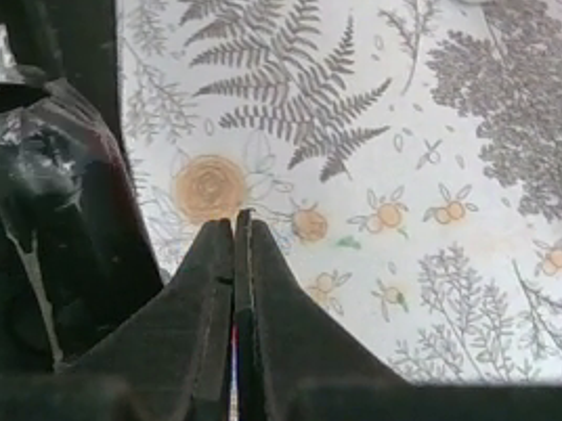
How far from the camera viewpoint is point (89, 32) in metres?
0.141

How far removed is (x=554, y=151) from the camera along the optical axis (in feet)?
1.531

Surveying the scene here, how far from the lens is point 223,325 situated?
97 mm

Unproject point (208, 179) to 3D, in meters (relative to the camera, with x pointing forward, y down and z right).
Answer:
(0.452, -0.018, -0.040)

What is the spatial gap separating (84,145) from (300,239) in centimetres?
32.0

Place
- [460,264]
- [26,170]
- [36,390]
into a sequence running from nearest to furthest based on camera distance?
[36,390], [26,170], [460,264]

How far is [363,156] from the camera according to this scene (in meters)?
0.459

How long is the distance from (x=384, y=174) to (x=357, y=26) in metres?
0.088

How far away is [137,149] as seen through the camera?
45.2cm

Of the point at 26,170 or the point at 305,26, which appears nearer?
the point at 26,170

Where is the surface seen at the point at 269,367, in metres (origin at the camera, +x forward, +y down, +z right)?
(0.083, 0.015, -0.001)

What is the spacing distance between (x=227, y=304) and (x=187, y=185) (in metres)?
0.351

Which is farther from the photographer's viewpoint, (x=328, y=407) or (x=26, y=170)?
(x=26, y=170)

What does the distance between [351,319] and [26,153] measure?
32.9cm

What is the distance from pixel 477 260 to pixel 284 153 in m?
0.119

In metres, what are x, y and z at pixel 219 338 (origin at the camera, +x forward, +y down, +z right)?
(0.093, 0.014, -0.007)

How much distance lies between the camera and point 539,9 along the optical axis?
0.479m

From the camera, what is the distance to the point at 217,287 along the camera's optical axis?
0.108 m

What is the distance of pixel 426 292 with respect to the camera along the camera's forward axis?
45.1 cm

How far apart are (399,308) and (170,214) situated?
0.434 ft

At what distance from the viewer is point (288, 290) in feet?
0.354

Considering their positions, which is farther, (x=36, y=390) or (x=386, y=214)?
(x=386, y=214)

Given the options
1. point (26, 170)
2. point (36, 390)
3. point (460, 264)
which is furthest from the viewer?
point (460, 264)
